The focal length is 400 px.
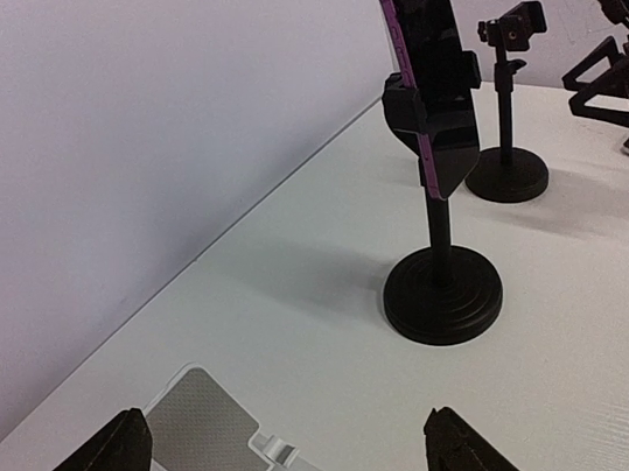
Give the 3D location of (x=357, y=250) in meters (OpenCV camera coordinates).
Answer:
(0.048, 0.016, 0.443)

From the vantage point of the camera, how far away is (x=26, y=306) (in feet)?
1.178

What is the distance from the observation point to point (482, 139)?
558mm

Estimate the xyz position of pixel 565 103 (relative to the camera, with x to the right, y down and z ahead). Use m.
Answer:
(0.451, -0.231, 0.585)

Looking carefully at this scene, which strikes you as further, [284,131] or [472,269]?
[284,131]

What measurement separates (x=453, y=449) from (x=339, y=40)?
74.6 centimetres

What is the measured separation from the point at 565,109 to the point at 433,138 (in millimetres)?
524

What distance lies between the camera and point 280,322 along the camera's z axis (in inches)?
15.26

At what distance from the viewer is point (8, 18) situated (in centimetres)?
27.6

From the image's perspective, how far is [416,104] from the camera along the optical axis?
0.210 meters

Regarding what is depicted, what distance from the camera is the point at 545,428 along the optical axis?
0.766ft

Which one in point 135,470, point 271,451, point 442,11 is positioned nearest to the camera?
point 135,470

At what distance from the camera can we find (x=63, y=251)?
389 mm

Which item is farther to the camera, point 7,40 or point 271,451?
point 7,40

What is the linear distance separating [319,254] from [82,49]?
36.0 centimetres

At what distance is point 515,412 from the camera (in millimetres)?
252

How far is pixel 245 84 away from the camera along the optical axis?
54.9cm

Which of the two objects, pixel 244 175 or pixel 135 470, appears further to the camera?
pixel 244 175

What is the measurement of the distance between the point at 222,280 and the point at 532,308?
0.339m

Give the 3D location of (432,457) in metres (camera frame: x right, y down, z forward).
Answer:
(0.031, 0.057, 0.089)

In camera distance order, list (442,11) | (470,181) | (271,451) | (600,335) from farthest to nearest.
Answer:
(470,181), (600,335), (271,451), (442,11)

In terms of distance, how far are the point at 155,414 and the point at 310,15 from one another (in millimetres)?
651

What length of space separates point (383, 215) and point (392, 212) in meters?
0.012
